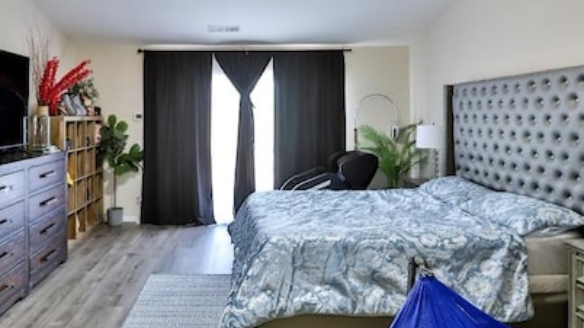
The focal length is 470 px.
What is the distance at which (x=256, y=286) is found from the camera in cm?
255

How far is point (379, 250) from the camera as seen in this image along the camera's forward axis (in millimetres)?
2637

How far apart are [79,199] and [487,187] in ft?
13.4

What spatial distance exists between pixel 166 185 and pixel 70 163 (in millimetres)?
1263

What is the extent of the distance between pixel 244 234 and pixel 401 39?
11.8 ft

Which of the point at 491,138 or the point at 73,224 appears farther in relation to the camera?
the point at 73,224

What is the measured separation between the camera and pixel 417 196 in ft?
13.1

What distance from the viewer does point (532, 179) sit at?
337cm

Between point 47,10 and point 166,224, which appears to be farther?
point 166,224

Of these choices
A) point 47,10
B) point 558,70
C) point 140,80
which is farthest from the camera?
point 140,80

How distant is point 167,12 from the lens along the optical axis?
15.5 ft

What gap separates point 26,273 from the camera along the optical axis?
3431 millimetres

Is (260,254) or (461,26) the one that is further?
(461,26)

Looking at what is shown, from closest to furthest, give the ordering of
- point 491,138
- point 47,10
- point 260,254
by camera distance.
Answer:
point 260,254 < point 491,138 < point 47,10

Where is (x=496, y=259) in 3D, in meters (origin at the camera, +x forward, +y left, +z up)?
(2.71, -1.11, -0.52)

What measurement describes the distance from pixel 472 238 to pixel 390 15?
302cm

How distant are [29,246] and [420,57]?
4567 mm

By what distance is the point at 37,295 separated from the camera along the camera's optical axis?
3.49m

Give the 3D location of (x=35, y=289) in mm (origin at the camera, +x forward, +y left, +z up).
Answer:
(3584, 1986, -970)

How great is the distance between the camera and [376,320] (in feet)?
8.95

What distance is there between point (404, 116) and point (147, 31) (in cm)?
334

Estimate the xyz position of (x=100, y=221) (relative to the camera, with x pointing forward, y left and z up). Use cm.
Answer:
(581, 240, -72)

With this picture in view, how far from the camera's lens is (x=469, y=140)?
4289mm
